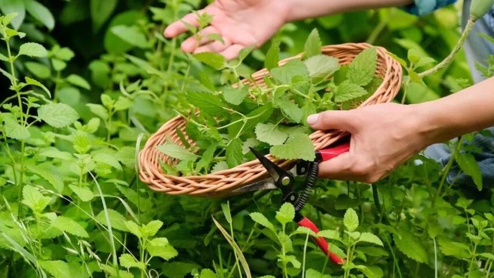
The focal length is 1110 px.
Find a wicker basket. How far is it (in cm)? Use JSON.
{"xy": [255, 168], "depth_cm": 139.4}
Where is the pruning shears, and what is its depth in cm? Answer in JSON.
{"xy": [301, 193], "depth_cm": 143.6}
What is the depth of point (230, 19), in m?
1.814
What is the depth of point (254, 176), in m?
1.387
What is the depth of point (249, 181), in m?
1.389
